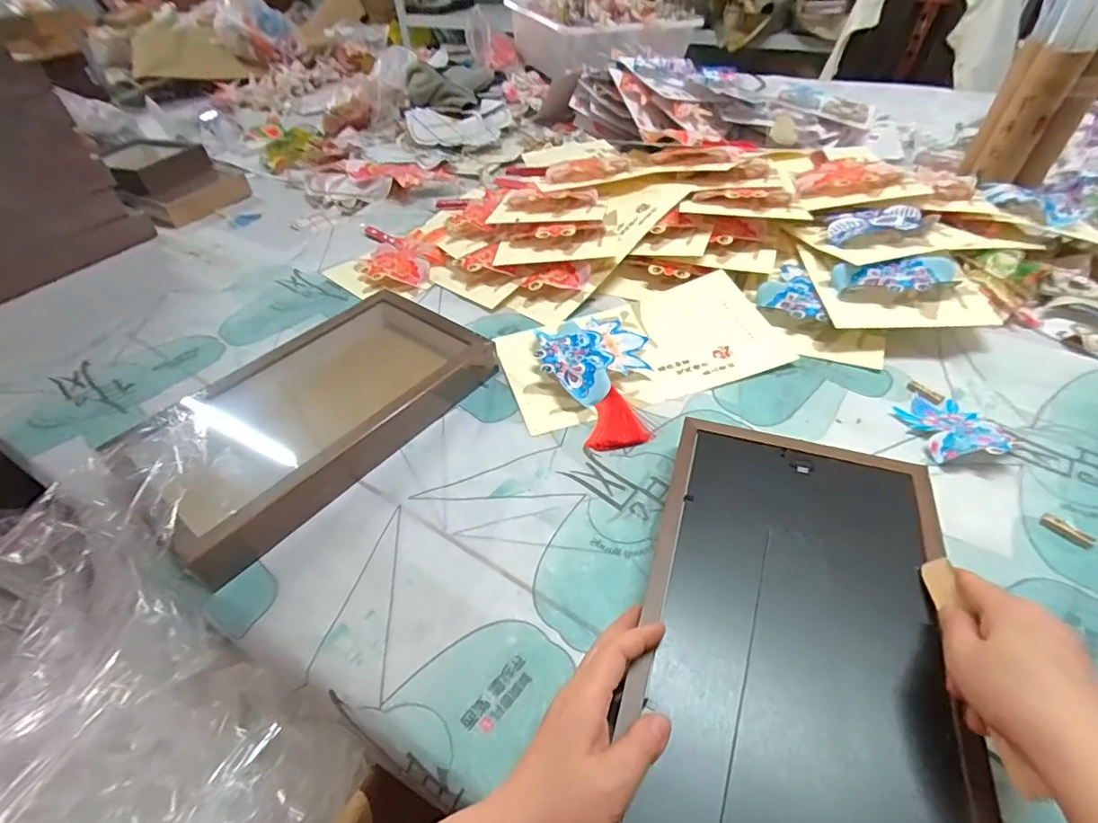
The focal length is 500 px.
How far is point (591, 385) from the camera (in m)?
0.550
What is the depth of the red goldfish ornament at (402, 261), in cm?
78.2
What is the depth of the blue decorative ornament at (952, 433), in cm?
49.6
